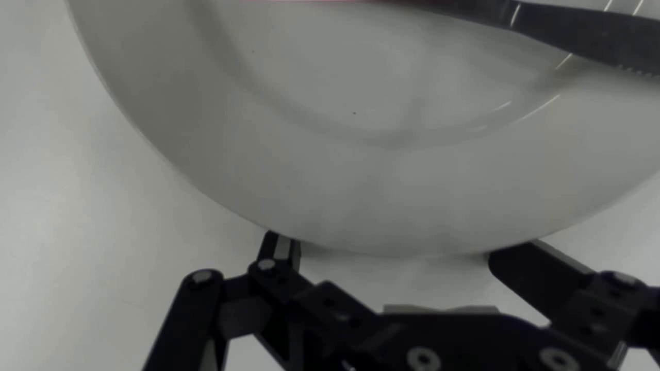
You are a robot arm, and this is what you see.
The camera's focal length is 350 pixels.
**Estimate how far from the lens the knife located at (578, 33) is.
[A] 6.8 cm
[B] 3.6 cm
[C] 12.8 cm**
C

**distance camera the spot at pixel (435, 160)
[A] 14.4 cm
[B] 25.7 cm
[C] 45.8 cm**
A

**Report the depth value at the spot at pixel (265, 145).
[A] 9.0 cm
[B] 36.1 cm
[C] 22.7 cm
[D] 14.3 cm**
D

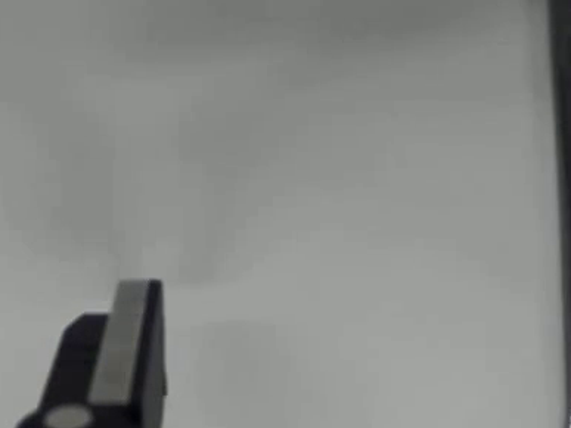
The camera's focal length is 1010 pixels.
**Estimate how far from the lens the spot at pixel (306, 130) is.
[A] 16.3 cm
[B] 114.8 cm
[C] 31.2 cm
[D] 59.9 cm**
A

**distance camera the spot at pixel (96, 273)
[A] 4.6 cm
[B] 16.8 cm
[C] 8.8 cm**
B

**Report the depth value at the spot at pixel (2, 334).
[A] 35.4 cm
[B] 4.0 cm
[C] 8.2 cm
[D] 17.1 cm**
D

